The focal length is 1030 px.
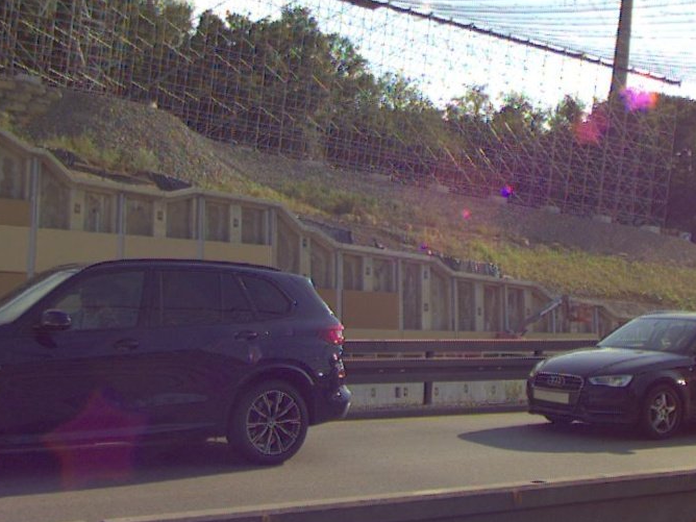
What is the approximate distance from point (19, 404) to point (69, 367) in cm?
47

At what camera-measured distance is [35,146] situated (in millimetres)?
55238

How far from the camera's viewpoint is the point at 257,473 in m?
8.31

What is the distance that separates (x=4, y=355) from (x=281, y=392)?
7.99ft

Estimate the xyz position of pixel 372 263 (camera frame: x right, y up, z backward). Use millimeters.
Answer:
(1544, -166, -68566)

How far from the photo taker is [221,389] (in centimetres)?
885

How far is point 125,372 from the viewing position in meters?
8.43

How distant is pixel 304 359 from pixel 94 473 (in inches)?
90.5

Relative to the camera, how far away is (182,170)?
72407 mm

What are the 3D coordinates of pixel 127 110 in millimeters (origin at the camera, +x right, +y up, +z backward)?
(-15899, 10325, -73737)

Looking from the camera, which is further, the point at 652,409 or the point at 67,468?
the point at 652,409

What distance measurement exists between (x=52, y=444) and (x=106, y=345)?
1.57 metres

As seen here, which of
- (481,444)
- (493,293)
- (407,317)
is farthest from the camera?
(493,293)

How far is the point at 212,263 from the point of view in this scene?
6042 centimetres

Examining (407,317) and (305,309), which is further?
(407,317)

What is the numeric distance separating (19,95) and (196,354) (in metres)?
67.3

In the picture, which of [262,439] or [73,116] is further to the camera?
[73,116]

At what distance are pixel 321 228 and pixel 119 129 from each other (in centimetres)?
1679

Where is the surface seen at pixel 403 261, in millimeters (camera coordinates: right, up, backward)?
(3729, -12, -70195)

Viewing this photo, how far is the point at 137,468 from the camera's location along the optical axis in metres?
8.56

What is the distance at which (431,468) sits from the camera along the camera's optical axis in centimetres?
855

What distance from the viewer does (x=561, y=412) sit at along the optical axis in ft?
42.4

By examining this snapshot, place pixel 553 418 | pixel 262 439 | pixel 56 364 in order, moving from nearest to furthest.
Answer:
pixel 56 364 < pixel 262 439 < pixel 553 418
